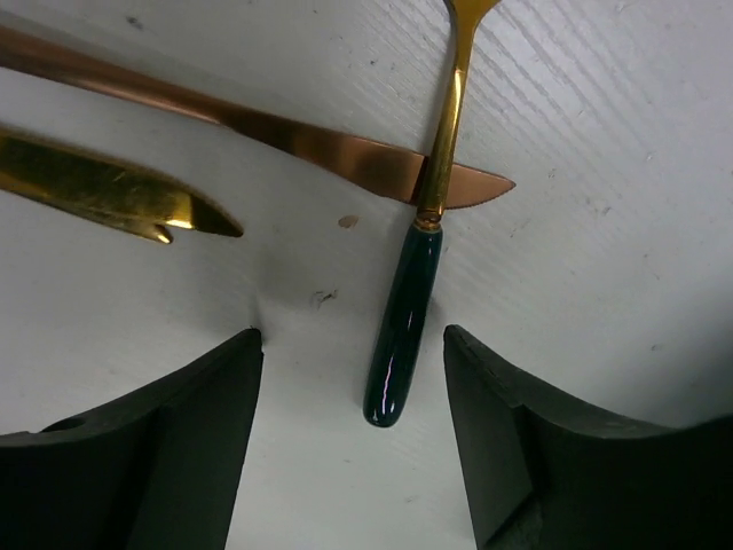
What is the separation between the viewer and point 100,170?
11.2cm

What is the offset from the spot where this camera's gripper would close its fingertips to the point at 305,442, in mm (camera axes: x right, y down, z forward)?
(-20, 46, 29)

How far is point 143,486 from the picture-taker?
0.07 m

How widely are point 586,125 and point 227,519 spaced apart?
5.42 inches

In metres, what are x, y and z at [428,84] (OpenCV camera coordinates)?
(0.015, -0.048, 0.111)

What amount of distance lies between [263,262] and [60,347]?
7.4 cm

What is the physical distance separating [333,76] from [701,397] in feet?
0.63

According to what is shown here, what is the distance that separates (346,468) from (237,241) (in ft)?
0.37

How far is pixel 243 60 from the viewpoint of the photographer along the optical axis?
104 mm

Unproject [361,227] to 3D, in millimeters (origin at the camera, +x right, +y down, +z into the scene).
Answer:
(-2, -15, 130)

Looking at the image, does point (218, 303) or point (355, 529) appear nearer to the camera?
point (218, 303)

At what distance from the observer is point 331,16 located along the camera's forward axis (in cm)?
10.1

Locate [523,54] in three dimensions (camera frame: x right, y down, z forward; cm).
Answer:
(3.8, -5.4, 10.9)

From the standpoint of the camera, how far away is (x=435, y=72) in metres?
0.11

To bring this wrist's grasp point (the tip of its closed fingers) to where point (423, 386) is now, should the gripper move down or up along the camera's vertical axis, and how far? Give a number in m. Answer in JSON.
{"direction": "down", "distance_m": 0.021}

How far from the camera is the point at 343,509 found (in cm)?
20.5

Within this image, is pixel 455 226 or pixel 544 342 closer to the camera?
pixel 455 226

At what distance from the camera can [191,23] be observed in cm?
9.9

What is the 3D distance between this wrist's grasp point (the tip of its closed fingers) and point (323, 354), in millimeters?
13

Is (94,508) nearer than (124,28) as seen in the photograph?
Yes

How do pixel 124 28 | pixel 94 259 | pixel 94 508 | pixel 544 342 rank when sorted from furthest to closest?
pixel 544 342
pixel 94 259
pixel 124 28
pixel 94 508

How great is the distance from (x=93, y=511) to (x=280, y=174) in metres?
0.09

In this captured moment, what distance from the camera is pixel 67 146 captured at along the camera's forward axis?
111mm

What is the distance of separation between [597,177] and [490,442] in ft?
0.27

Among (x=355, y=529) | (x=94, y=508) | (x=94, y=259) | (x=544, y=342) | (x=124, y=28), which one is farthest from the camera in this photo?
(x=355, y=529)

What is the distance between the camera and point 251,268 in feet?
0.44

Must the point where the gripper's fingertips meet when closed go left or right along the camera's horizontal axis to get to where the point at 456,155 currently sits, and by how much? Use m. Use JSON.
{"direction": "right", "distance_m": 0.029}
